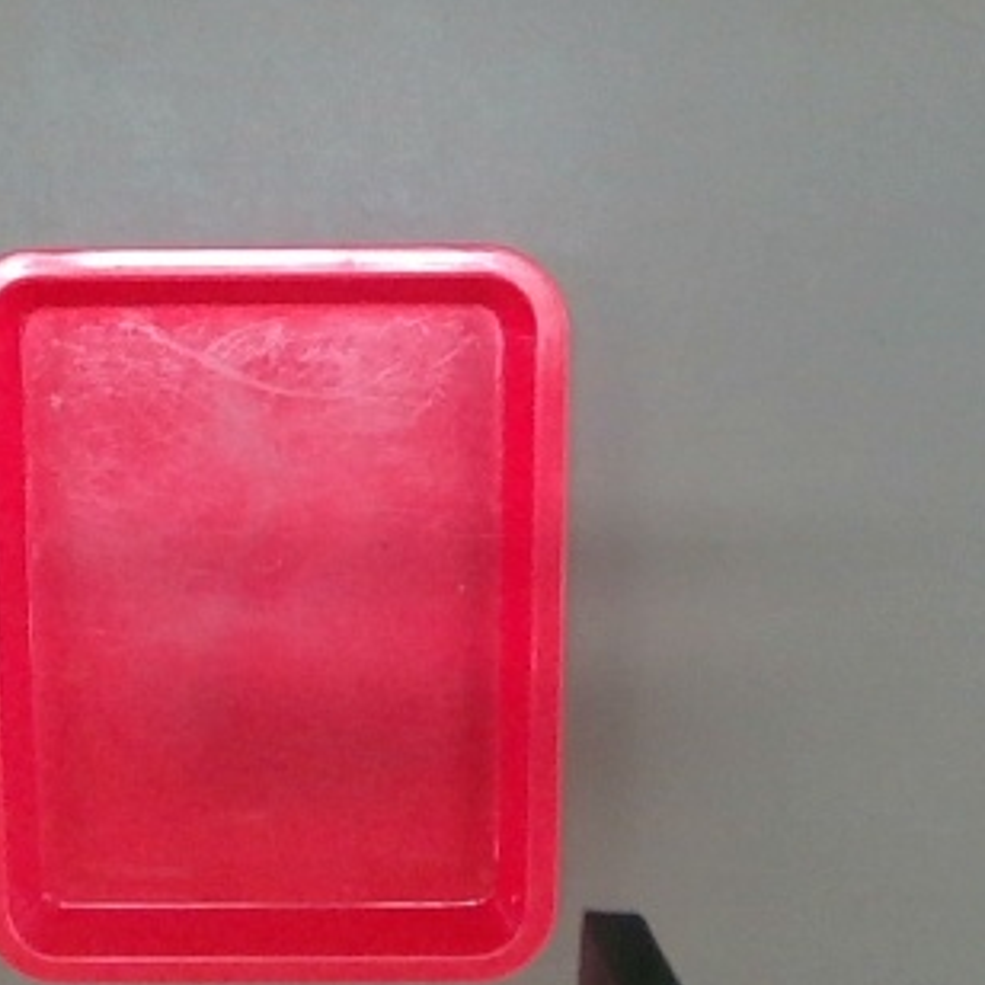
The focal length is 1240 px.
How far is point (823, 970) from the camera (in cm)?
59.6
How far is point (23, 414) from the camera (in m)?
0.565
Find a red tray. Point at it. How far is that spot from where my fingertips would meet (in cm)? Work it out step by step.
Where the fingertips would meet: pixel (227, 938), depth ≈ 16.4 cm
Red tray: pixel (260, 615), depth ≈ 57.7 cm
Forward = object depth - fingertip depth = 57.7 - 16.4 = 41.3 cm
Right of the fingertips ≈ -1.2 cm
Down from the fingertips ≈ 0.0 cm
Distance = sqrt(forward^2 + right^2 + down^2) = sqrt(41.3^2 + (-1.2)^2 + 0.0^2) = 41.3 cm
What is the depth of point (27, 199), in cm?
55.5
